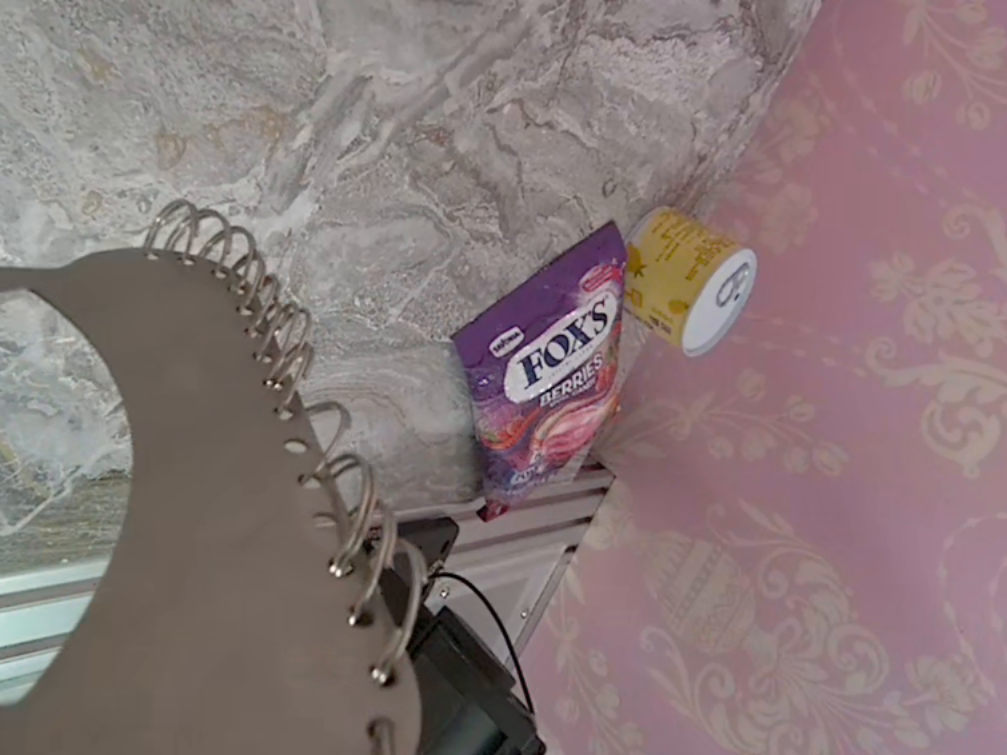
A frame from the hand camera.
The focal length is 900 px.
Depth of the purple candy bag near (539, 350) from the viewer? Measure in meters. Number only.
0.547

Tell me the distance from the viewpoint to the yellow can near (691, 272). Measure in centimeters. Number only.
56.6

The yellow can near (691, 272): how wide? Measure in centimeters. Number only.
8.5

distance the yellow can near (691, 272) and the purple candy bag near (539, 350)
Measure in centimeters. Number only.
11.0

